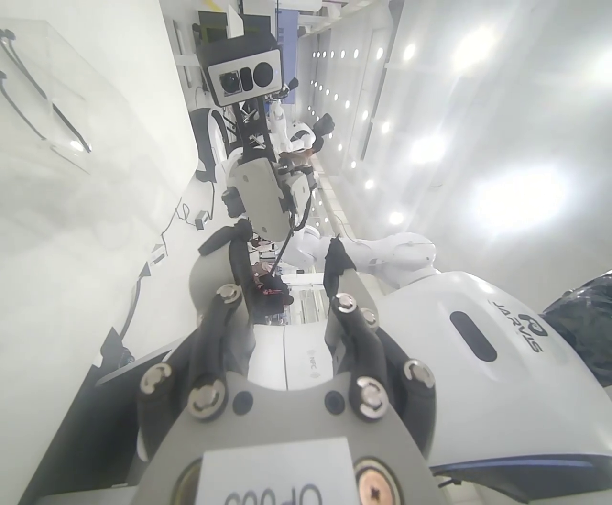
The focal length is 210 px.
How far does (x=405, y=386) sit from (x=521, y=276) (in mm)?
4627

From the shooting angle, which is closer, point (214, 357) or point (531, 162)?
point (214, 357)

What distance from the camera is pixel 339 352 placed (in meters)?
0.087

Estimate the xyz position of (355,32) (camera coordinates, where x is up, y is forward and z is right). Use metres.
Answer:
(5.450, 5.334, 1.543)

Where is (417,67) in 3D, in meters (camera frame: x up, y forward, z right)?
(3.635, 4.225, 2.434)

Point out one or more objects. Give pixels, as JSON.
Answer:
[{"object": "zip tie", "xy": [287, 239]}]

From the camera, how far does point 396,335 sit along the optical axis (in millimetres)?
335

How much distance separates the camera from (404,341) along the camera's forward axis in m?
0.325

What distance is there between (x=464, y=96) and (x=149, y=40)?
5040 mm

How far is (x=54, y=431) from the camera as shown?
7.70 inches

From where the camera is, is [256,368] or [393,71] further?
[393,71]

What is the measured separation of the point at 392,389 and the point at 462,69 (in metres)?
5.458

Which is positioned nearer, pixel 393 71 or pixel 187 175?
pixel 187 175

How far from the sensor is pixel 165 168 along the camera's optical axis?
1.364 feet

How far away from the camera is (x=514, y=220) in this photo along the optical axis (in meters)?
3.212

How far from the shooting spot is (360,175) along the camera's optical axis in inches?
232.48

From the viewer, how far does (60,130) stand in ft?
0.692

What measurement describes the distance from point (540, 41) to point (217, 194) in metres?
4.739
